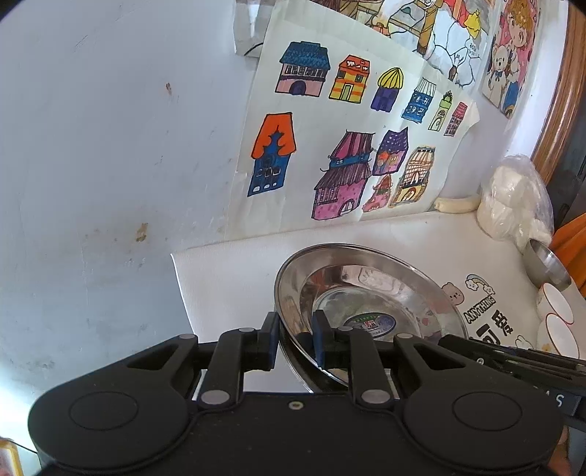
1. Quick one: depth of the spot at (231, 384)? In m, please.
0.064 metres
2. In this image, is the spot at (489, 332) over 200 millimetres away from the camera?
Yes
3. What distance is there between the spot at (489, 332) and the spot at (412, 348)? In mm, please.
266 millimetres
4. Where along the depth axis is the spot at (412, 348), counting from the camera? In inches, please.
3.2 inches
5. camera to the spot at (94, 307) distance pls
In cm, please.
23.3 centimetres
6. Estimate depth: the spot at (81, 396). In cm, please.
4.7 centimetres
